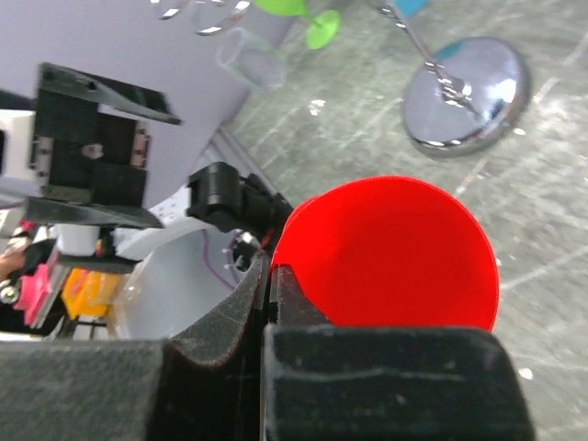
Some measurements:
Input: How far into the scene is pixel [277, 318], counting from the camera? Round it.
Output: 9 cm
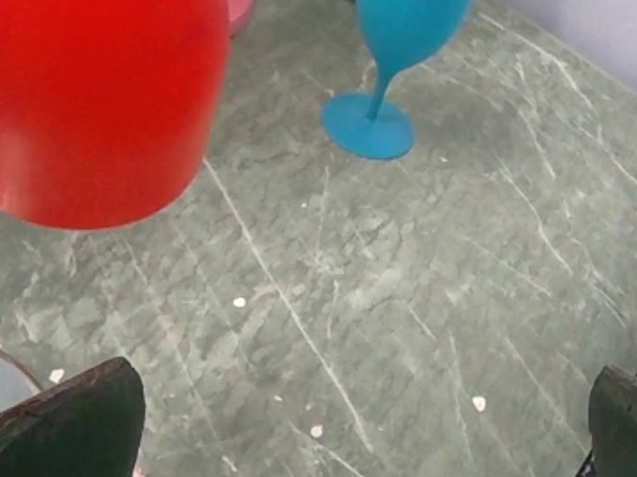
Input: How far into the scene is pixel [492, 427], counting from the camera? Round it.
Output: 46 cm
